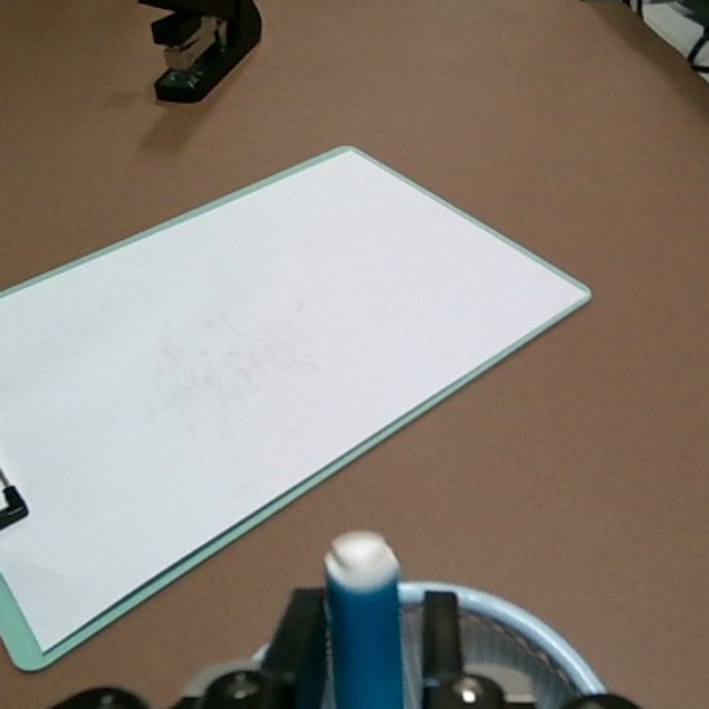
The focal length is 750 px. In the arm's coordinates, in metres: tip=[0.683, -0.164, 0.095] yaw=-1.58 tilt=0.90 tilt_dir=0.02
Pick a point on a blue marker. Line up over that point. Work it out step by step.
Blue marker: pixel (371, 688)
Going straight down, the gripper lands at: (378, 636)
Offset right in the image ~ 0.001 m
Offset up in the image ~ -0.020 m
Image right, in the arm's axes = (cos(yaw), sin(yaw)) = (cos(-1.58), sin(-1.58)) = (-0.009, -1.000)
Image up, in the arm's axes = (-sin(yaw), cos(yaw)) = (1.000, -0.009)
Move = offset right * image right + offset up * image up = 0.001 * (-0.009, -1.000) + (-0.020) * (1.000, -0.009) = (-0.020, -0.001) m
Target = tip + move = (0.683, -0.164) + (-0.020, -0.001) = (0.663, -0.165) m
Length of the move = sqrt((-0.020)**2 + (-0.001)**2) = 0.02002 m
Lined up already (within 0.02 m)? 0.02002 >= 0.02, so no
